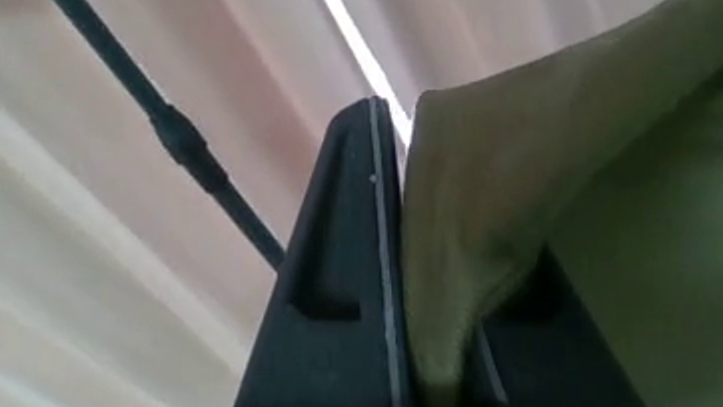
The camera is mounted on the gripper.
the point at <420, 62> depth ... 72.0 cm
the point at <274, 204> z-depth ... 87.8 cm
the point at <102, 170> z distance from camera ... 79.3 cm
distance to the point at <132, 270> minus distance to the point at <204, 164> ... 41.8 cm
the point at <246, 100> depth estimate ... 77.6 cm
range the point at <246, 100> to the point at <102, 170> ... 19.9 cm
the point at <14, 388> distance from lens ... 109.9 cm
